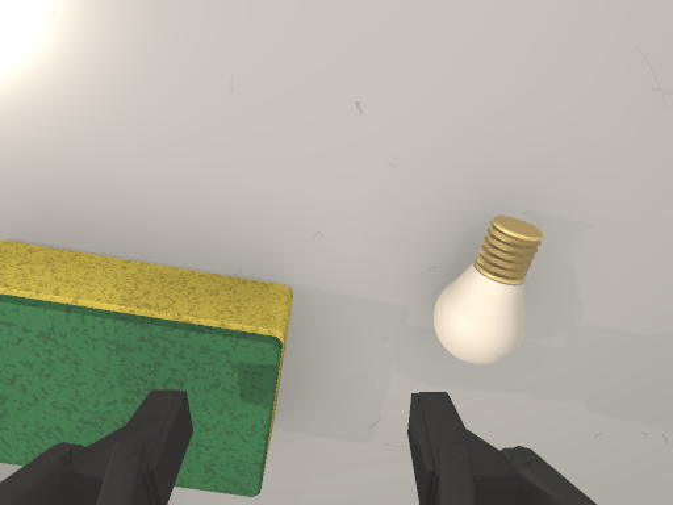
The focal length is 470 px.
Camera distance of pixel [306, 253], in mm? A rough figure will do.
173 millimeters
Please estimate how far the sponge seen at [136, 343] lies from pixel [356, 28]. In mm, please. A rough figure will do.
117 millimeters
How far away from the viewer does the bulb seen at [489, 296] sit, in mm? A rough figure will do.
150 millimeters
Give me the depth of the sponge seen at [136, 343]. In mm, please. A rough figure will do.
145 millimeters
